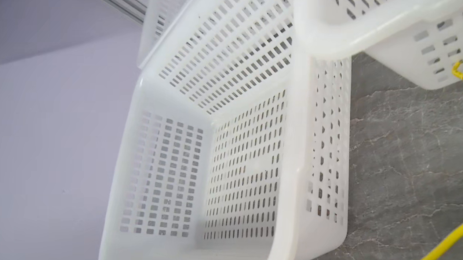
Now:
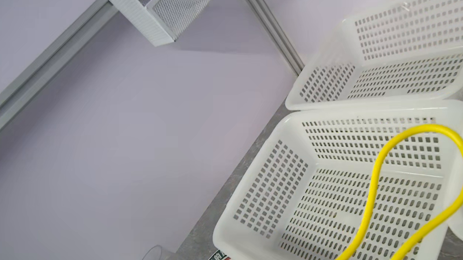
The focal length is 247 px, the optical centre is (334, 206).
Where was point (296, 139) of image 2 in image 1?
[167, 103]
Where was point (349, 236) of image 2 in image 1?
[265, 184]
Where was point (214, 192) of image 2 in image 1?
hidden
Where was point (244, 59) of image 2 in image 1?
[96, 48]
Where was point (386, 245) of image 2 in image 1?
hidden
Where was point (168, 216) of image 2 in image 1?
out of view
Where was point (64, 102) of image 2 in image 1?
out of view
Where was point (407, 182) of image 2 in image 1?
hidden
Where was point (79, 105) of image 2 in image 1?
out of view
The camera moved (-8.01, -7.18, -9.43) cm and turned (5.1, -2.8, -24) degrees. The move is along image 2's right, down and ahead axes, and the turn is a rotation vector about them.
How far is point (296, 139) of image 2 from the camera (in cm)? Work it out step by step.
In image 1: (167, 103)
Lens distortion: small, but non-square pixels can throw off triangulation
Estimated depth ≈ 48.6 cm
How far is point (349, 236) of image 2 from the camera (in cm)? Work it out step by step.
In image 1: (265, 184)
Lens distortion: small
Corrected for the turn = (265, 184) rotated by (-5.1, 2.8, 24) degrees = (288, 182)
Parallax in x = 288 - 349 = -61 px
Pixels from centre = 288 - 334 = -46 px
Depth = (focal length × move right - pixels from centre × move ahead) / parallax = (247 × (-8.01) - (-46) × (-9.43)) / (-61) = (-1978.47 - 433.78) / (-61) = -2412.25 / (-61) = 39.5 cm
